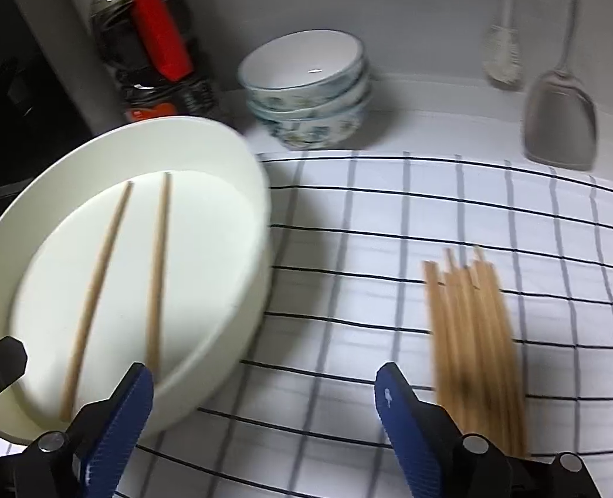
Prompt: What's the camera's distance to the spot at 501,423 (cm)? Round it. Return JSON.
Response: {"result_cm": 18}

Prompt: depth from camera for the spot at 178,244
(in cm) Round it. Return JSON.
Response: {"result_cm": 27}

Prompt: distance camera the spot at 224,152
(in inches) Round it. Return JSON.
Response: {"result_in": 11}

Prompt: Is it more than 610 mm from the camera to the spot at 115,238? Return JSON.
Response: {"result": false}

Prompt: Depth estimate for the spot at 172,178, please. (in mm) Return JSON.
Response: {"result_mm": 326}

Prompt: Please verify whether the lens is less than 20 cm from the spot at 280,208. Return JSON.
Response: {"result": false}

